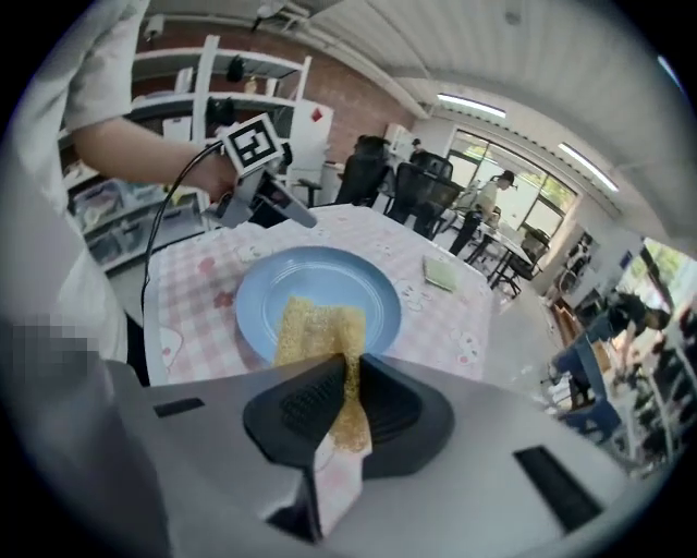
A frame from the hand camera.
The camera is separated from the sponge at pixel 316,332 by 11.3 cm.
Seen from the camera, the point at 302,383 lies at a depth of 6.4 cm.
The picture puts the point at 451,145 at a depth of 302.1 cm.
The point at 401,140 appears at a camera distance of 305.0 cm.
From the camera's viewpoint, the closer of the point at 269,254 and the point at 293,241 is the point at 269,254.
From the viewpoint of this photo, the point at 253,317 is 19.3 cm away.
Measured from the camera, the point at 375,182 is 119.3 cm away.
